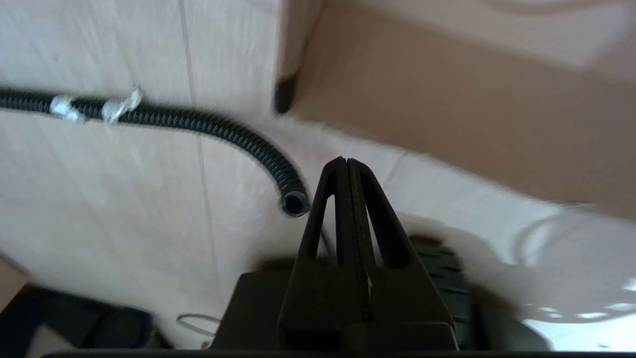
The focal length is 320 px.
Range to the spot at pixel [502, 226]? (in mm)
357 millimetres

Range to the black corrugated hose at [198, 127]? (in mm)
302 millimetres

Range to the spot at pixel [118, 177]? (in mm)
431 millimetres

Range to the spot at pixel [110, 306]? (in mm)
964 millimetres

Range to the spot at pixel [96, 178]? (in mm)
443 millimetres

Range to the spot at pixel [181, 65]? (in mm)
278 millimetres

